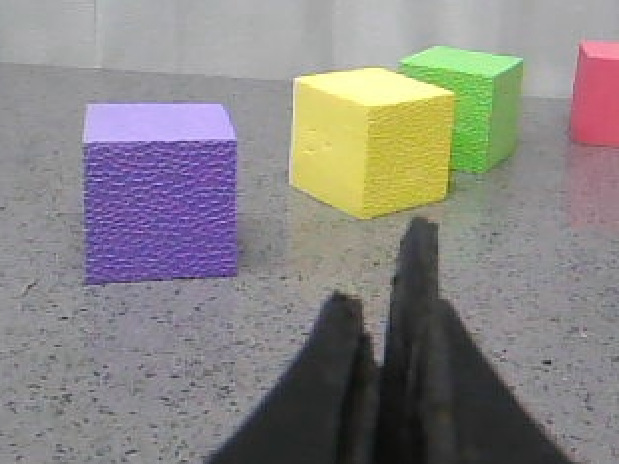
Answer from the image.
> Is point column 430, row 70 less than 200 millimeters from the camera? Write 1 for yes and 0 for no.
0
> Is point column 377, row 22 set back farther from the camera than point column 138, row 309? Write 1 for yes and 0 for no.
1
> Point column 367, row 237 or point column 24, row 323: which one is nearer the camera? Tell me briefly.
It's point column 24, row 323.
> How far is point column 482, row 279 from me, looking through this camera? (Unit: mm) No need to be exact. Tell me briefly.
It's about 423 millimeters away.
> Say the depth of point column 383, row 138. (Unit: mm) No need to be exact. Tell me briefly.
474 millimeters, roughly.
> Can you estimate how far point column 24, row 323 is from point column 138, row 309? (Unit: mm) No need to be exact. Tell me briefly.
approx 41 millimeters
